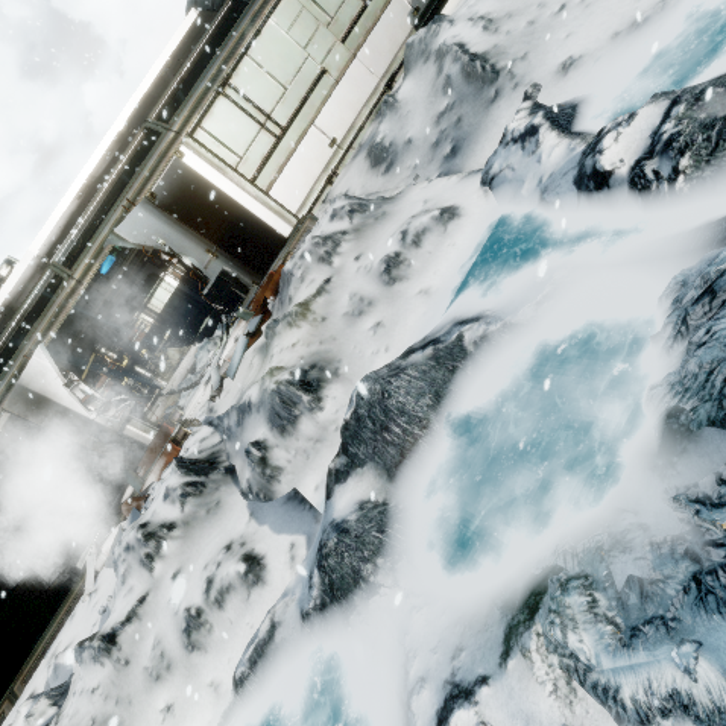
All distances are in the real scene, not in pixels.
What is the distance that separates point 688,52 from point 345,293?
14.3 ft

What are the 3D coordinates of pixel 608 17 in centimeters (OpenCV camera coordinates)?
(291, -409, 602)

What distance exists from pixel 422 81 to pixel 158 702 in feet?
32.2

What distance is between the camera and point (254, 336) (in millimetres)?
8970

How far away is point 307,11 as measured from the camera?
1038 cm

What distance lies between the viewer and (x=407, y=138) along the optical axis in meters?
8.42

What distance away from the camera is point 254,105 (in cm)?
1012

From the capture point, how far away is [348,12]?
1071cm

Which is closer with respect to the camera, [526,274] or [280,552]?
[526,274]

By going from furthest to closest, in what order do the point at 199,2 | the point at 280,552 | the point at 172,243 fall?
the point at 199,2 > the point at 172,243 > the point at 280,552

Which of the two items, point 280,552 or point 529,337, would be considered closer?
point 529,337

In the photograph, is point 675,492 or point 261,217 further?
point 261,217

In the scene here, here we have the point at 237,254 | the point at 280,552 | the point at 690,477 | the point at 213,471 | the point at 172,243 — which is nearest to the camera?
the point at 690,477

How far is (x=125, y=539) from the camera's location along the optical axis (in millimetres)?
6482

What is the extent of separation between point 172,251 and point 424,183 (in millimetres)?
4835

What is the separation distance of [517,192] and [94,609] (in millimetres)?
8915

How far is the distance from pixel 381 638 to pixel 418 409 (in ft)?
6.28

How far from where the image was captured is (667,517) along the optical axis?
243 cm

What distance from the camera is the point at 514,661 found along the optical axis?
249cm

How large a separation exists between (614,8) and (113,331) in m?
16.3

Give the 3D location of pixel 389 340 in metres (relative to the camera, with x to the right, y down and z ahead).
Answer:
(0.32, -0.26, 5.95)

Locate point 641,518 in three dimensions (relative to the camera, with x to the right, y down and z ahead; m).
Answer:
(1.46, 0.82, 2.54)

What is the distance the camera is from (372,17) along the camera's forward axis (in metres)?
10.9
